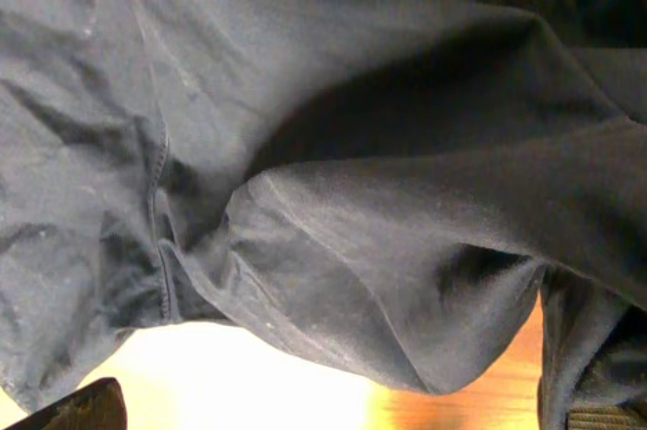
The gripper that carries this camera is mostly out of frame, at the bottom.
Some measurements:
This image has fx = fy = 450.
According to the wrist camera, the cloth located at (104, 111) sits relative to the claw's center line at 4.0 centimetres up.
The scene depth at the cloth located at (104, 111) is 22.2 centimetres.
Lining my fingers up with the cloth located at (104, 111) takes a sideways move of 11.9 centimetres to the left.
